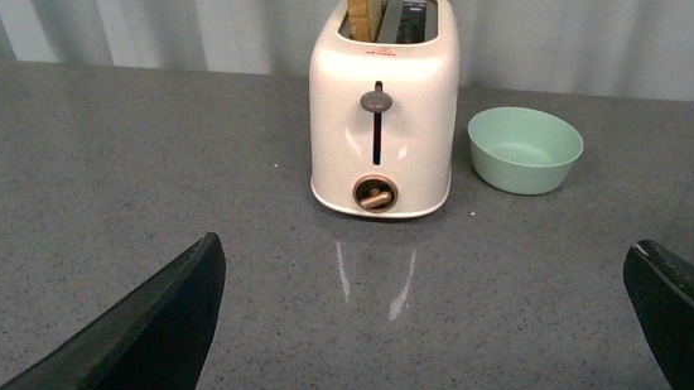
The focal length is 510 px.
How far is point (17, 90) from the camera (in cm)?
71.3
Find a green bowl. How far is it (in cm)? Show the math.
Position in the image: (525, 150)
Edge pixels: (472, 151), (582, 151)
Size in the image = 582 - 472 = 110 px
True size: about 11.4 cm
Distance = focal length * true size / size in the image = 510 * 11.4 / 110 = 52.9 cm
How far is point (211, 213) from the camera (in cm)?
48.3
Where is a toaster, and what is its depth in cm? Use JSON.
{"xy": [382, 96], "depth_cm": 38.1}
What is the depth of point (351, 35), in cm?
45.4
